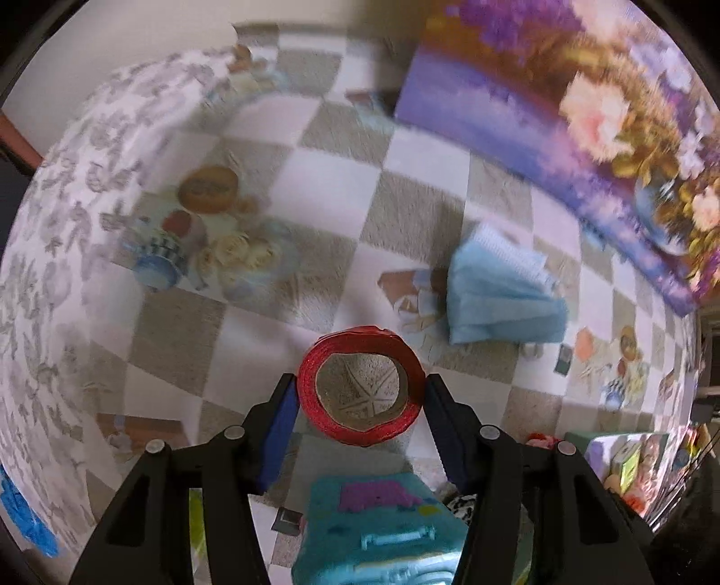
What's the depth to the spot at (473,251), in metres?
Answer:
0.156 m.
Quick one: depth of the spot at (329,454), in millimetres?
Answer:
Its depth is about 153 mm.
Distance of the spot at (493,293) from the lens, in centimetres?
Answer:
About 15.3 cm from the camera.
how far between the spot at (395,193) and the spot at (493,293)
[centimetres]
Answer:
Roughly 9.4 cm in a straight line.
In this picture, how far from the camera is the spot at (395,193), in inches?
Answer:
Somewhere near 7.1 in.
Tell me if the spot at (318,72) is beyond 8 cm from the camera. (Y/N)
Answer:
Y
